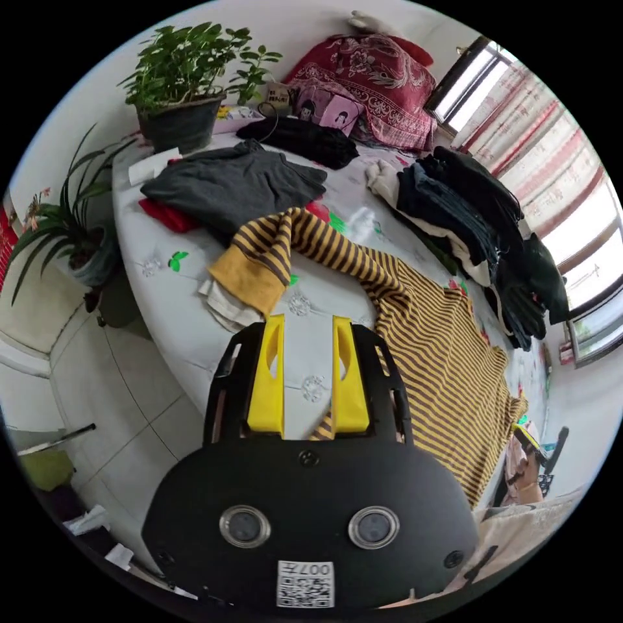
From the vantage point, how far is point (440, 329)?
357mm

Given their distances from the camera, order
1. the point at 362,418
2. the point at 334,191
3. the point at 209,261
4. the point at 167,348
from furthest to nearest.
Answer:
the point at 334,191 > the point at 209,261 > the point at 167,348 > the point at 362,418

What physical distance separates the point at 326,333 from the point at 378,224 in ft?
1.133

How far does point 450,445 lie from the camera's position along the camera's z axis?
0.894 feet

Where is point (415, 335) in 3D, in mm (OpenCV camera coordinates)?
(202, 38, 331)

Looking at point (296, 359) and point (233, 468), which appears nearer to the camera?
point (233, 468)

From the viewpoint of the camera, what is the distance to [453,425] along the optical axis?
11.51 inches

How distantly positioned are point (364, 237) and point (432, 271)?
23.9 cm

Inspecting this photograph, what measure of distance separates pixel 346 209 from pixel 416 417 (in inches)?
19.09

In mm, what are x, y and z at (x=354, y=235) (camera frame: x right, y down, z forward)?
(92, -182, 385)

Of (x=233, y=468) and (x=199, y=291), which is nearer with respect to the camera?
(x=233, y=468)

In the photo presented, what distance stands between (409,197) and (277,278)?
45.8cm

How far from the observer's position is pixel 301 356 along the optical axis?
0.258m

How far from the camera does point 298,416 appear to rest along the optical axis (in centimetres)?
22.4

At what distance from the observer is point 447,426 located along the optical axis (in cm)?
28.8

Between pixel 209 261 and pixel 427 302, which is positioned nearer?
pixel 209 261

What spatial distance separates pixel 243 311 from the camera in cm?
23.2

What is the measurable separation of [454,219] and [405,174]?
245mm

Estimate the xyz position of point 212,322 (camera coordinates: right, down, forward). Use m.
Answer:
(-0.140, 0.009, 0.228)

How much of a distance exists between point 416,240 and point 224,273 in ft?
1.752

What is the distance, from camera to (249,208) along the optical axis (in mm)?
265

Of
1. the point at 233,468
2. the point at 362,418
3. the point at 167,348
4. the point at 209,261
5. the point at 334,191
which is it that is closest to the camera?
the point at 233,468

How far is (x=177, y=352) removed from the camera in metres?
0.207
